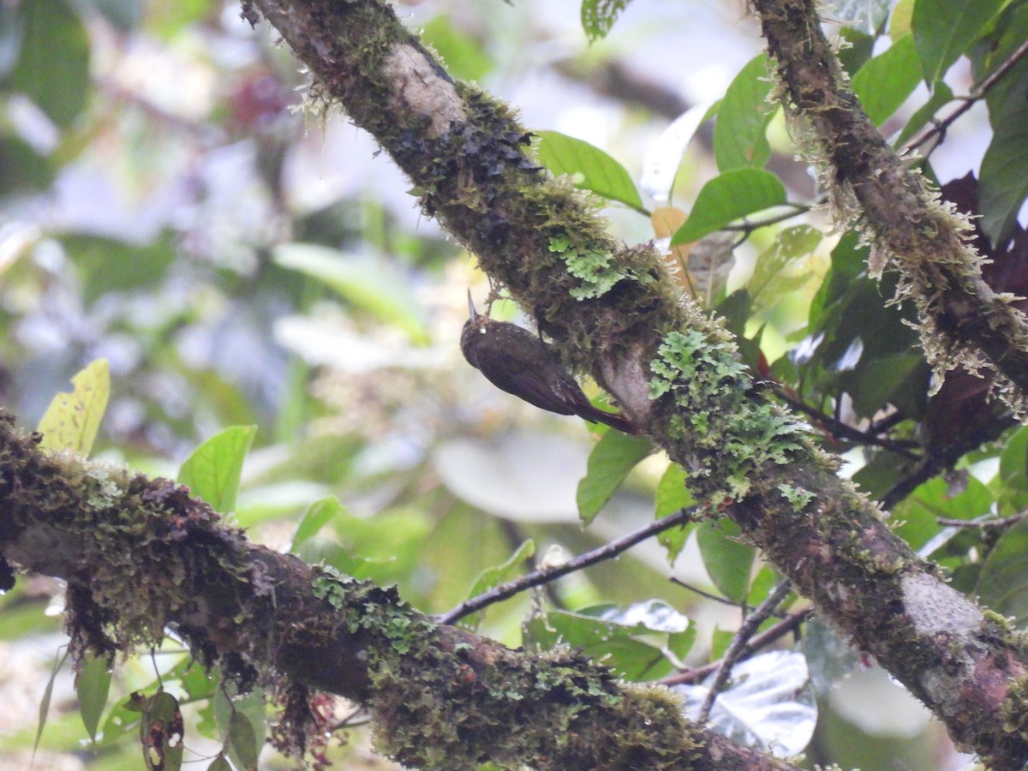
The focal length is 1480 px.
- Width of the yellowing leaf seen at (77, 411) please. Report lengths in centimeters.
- Looks like 3.6cm.
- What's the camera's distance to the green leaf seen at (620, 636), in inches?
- About 40.1in.
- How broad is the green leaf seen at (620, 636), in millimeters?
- 44mm
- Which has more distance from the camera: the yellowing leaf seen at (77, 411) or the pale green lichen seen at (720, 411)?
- The yellowing leaf, it's more distant.
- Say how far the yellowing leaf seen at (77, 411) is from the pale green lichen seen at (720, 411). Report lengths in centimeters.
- Somewhere around 45.3cm.
